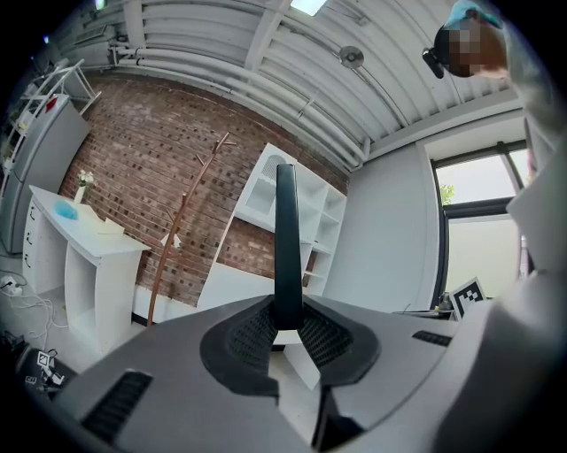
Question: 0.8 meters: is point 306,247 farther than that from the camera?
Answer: Yes

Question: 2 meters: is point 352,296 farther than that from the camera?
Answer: No

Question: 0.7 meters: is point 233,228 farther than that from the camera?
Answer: Yes

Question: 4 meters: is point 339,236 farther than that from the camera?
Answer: No

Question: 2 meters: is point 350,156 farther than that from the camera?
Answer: No

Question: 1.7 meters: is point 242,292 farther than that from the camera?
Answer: No

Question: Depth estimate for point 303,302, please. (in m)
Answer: 0.10

